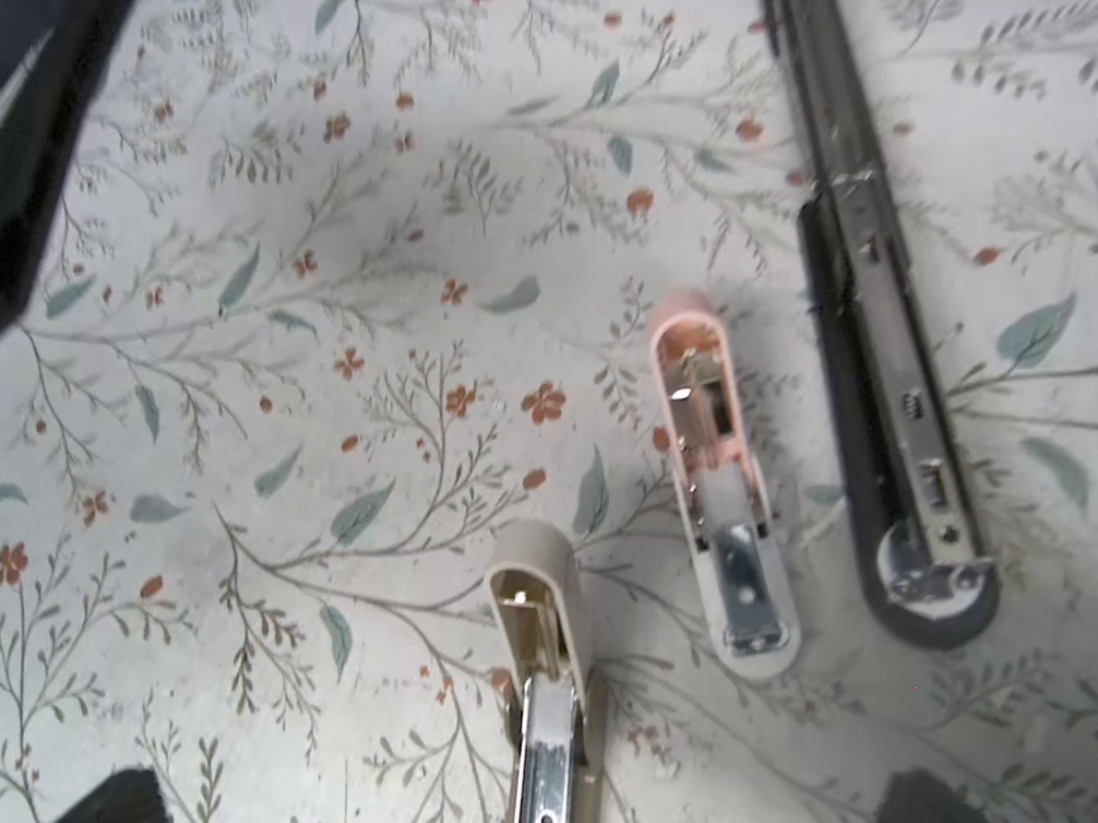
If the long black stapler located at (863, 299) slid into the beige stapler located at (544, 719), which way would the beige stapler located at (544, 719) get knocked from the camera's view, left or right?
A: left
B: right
A

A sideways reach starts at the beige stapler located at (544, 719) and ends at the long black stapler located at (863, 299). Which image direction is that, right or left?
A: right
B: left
A

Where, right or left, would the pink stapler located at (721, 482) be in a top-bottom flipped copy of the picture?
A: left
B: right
B

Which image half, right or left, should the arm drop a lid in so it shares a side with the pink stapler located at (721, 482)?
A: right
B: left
A

